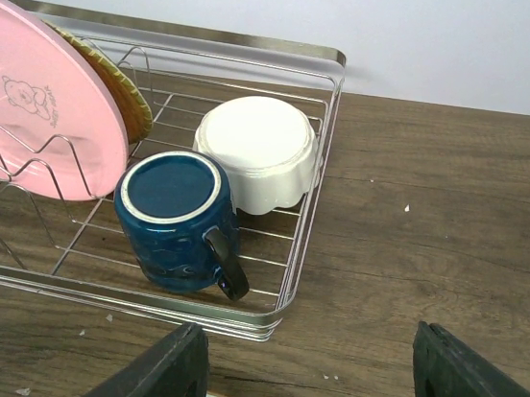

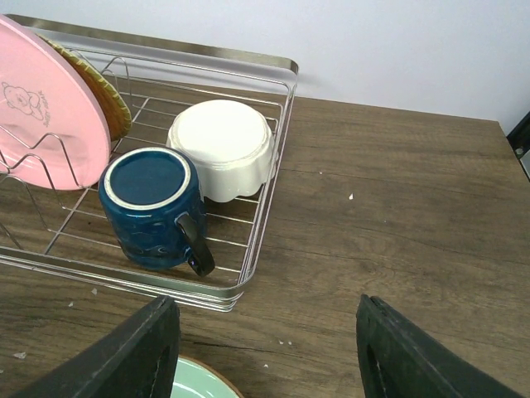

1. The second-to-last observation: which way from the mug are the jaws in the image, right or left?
right
